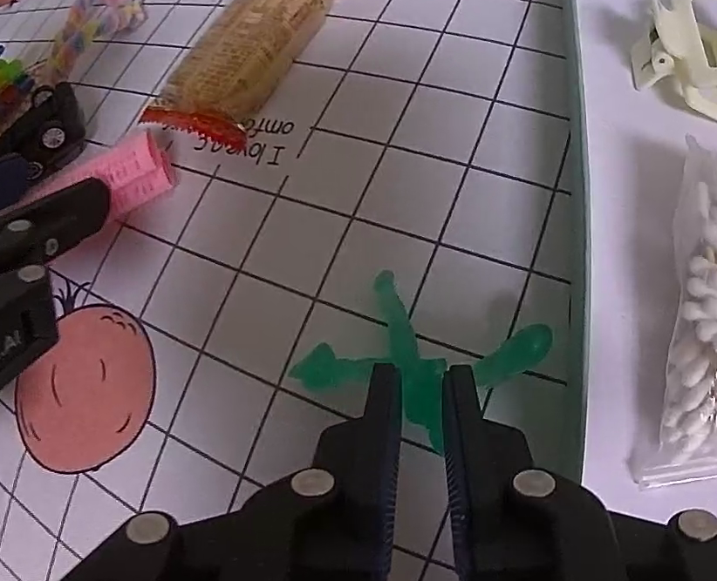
What depth would a depth sensor at the camera report for the tray located at (618, 206)? No need to be exact. 15 centimetres
Depth comparison between the point at (201, 95) and the point at (510, 293): which is farther? the point at (201, 95)
What's the range from the camera to the point at (653, 405)? No need to be exact. 13 centimetres
